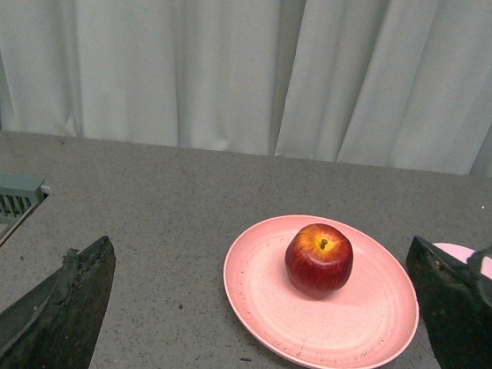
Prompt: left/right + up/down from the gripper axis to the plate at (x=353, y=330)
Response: It's 13.6 centimeters right and 27.4 centimeters down.

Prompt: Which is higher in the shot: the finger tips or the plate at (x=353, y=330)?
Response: In the shot, the finger tips appear higher than the plate at (x=353, y=330).

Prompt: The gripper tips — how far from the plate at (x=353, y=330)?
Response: 35.5 centimeters, roughly.

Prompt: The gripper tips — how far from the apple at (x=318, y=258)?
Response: 31.1 centimeters, roughly.

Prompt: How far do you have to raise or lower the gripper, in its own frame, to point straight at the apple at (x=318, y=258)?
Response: It's 20.0 centimeters down.

